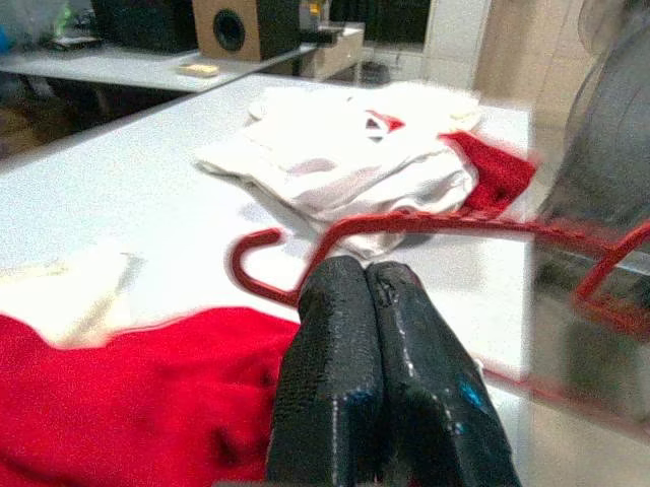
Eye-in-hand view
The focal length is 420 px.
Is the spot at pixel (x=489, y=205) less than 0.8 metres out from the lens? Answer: yes
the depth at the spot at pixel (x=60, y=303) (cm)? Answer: approximately 34.6 centimetres
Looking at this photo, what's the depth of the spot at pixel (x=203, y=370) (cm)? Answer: approximately 23.9 centimetres
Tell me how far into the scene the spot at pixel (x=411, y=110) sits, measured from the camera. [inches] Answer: approximately 27.6 inches
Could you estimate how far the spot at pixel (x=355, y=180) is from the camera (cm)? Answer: approximately 40.6 centimetres
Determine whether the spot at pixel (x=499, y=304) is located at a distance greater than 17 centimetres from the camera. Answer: yes
